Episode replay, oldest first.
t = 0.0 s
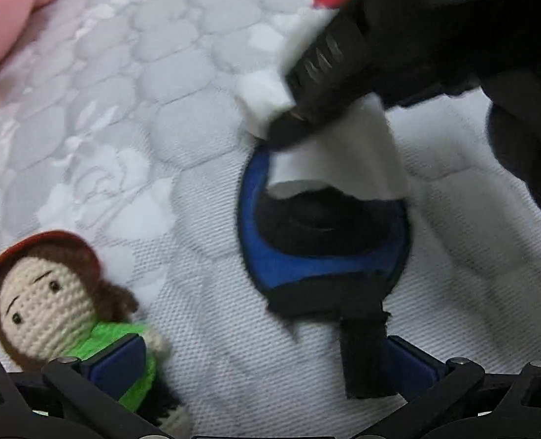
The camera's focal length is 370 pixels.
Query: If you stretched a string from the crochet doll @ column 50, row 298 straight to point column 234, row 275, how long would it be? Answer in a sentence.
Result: The segment joining the crochet doll @ column 50, row 298 and point column 234, row 275 has a length of 10 cm.
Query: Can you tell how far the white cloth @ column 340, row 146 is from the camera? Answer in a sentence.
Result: Relative to the camera, the white cloth @ column 340, row 146 sits at a depth of 16 cm.
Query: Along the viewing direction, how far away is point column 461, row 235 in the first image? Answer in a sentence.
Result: The distance from the camera to point column 461, row 235 in the first image is 19 cm.
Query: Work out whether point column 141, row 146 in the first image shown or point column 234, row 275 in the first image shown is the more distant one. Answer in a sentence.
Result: Between point column 141, row 146 in the first image shown and point column 234, row 275 in the first image shown, the object deeper in the scene is point column 141, row 146 in the first image shown.
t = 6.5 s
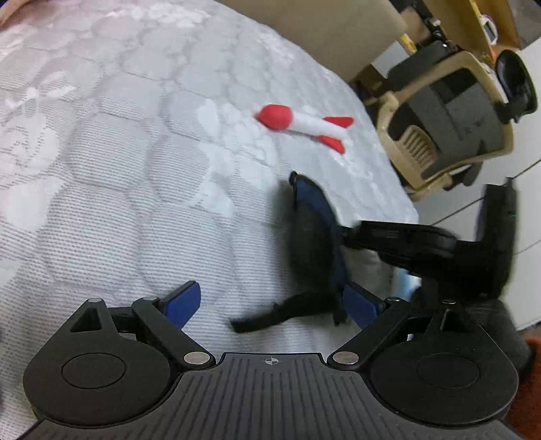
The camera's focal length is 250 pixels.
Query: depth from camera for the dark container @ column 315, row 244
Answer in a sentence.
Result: The dark container @ column 315, row 244 appears at a camera distance of 20 cm.
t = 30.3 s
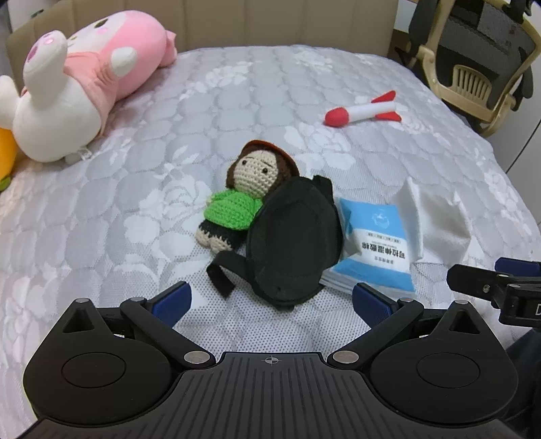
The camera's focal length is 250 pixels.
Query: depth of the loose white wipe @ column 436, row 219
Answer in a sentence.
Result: The depth of the loose white wipe @ column 436, row 219 is 25 cm.
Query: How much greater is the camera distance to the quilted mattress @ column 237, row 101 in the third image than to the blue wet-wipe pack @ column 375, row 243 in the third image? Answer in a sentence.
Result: The quilted mattress @ column 237, row 101 in the third image sits deeper in the scene than the blue wet-wipe pack @ column 375, row 243 in the third image, by 20 cm.
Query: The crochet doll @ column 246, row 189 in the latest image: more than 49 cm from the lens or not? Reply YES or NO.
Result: NO.
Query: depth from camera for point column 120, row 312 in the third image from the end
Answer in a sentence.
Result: The camera sees point column 120, row 312 in the third image from the end at a depth of 17 cm.
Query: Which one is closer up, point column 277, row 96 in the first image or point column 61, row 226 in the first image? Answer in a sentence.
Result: For point column 277, row 96 in the first image versus point column 61, row 226 in the first image, closer to the camera is point column 277, row 96 in the first image.
